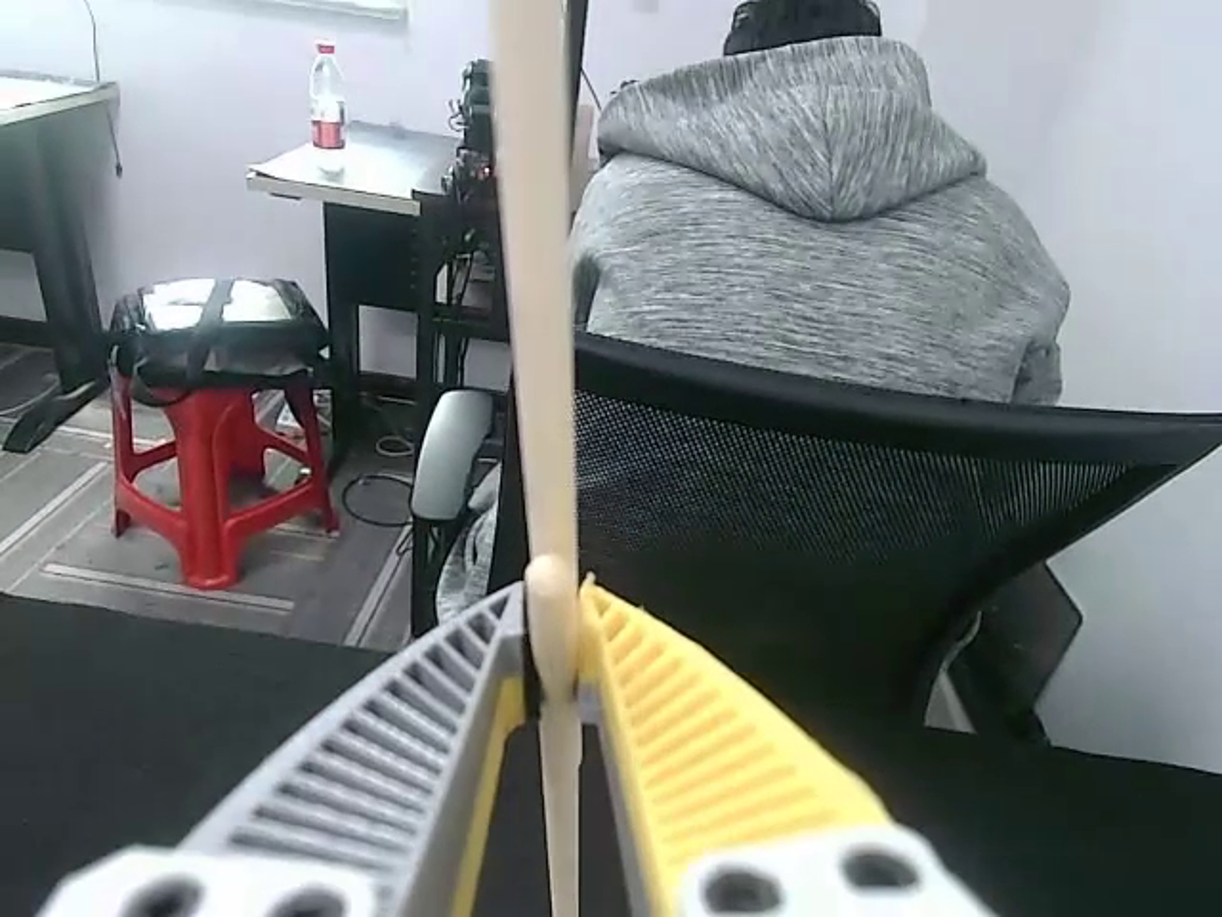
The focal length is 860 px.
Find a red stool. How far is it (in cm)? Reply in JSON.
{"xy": [218, 447], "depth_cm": 152.5}
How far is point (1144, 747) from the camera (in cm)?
116.4
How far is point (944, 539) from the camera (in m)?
0.650
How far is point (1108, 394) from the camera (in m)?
1.307
